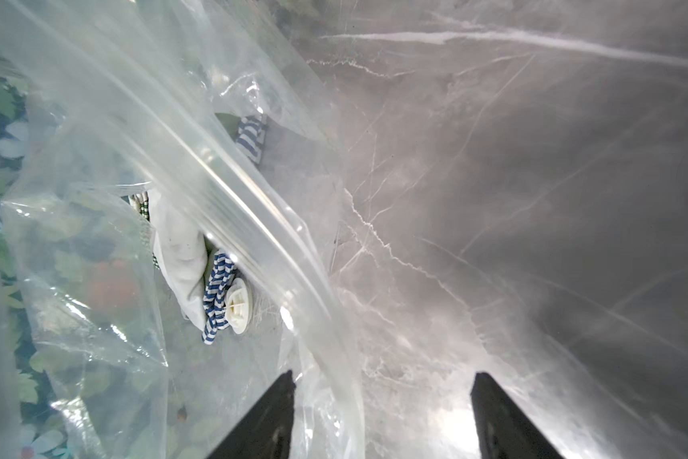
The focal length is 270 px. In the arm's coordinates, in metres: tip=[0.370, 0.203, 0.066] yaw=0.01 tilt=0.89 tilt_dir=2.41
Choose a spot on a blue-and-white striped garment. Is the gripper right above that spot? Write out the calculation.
Blue-and-white striped garment: pixel (223, 273)
Spot straight below the gripper: (446, 352)
Gap right in the image ≈ -0.214 m
Gap up in the image ≈ 0.030 m
Image right, in the arm's axes = (cos(yaw), sin(yaw)) = (cos(0.01), sin(0.01)) = (1.000, 0.010)
Image up, in the arm's axes = (-sin(yaw), cos(yaw)) = (-0.010, 1.000)
Move = gap right · image right + gap up · image up = -0.214 · (1.000, 0.010) + 0.030 · (-0.010, 1.000) = (-0.214, 0.028) m
New position = tip + move = (0.370, 0.203) + (-0.214, 0.028) = (0.156, 0.231) m
Length of the move = √((-0.214)² + 0.028²) = 0.216 m
Lined up (within 0.02 m)? 0.216 ≥ 0.02, so no
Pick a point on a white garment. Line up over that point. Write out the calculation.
White garment: pixel (178, 244)
Spot straight below the gripper: (446, 352)
Gap right in the image ≈ -0.242 m
Gap up in the image ≈ 0.055 m
Image right, in the arm's axes = (cos(yaw), sin(yaw)) = (cos(0.01), sin(0.01)) = (1.000, 0.010)
Image up, in the arm's axes = (-sin(yaw), cos(yaw)) = (-0.010, 1.000)
Move = gap right · image right + gap up · image up = -0.242 · (1.000, 0.010) + 0.055 · (-0.010, 1.000) = (-0.243, 0.053) m
New position = tip + move = (0.370, 0.203) + (-0.243, 0.053) = (0.127, 0.256) m
Length of the move = √((-0.243)² + 0.053²) = 0.249 m
Lined up before moving (within 0.02 m)? 0.249 ≥ 0.02, so no
